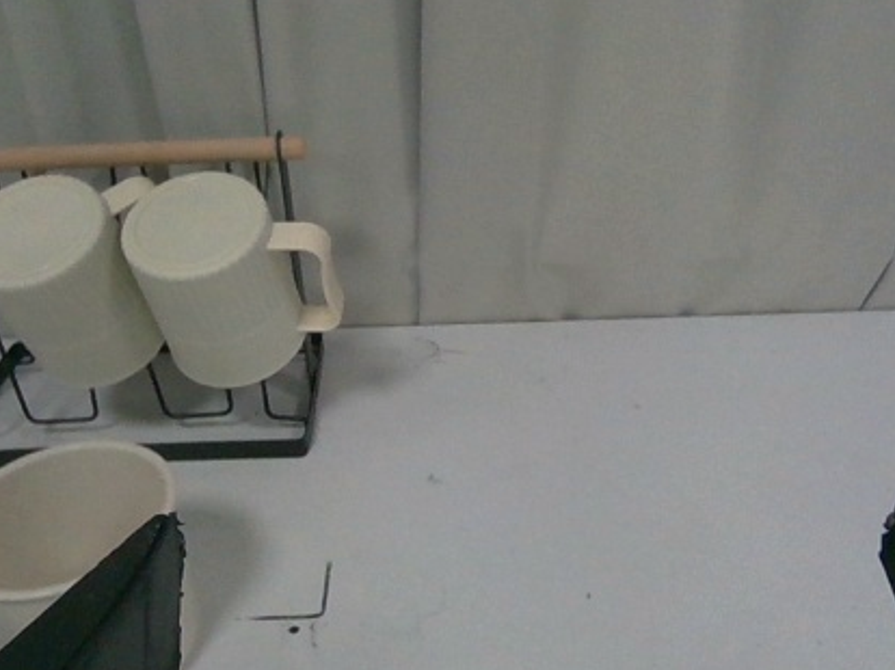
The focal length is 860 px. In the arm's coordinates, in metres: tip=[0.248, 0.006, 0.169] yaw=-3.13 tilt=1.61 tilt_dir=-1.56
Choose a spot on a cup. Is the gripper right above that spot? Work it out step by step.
Cup: pixel (37, 534)
Going straight down, the gripper lands: below the image
Offset right in the image: about -0.196 m
Offset up in the image: about 0.229 m
Image right, in the arm's axes = (cos(yaw), sin(yaw)) = (cos(-3.13), sin(-3.13)) = (-1.000, -0.012)
Image up, in the arm's axes = (-sin(yaw), cos(yaw)) = (0.012, -1.000)
Move = offset right * image right + offset up * image up = -0.196 * (-1.000, -0.012) + 0.229 * (0.012, -1.000) = (0.199, -0.227) m
Goal = tip + move = (0.248, 0.006) + (0.199, -0.227) = (0.447, -0.221) m
Length of the move = sqrt(0.199^2 + (-0.227)^2) = 0.302 m
Lined up (within 0.02 m)? 0.302 >= 0.02, so no
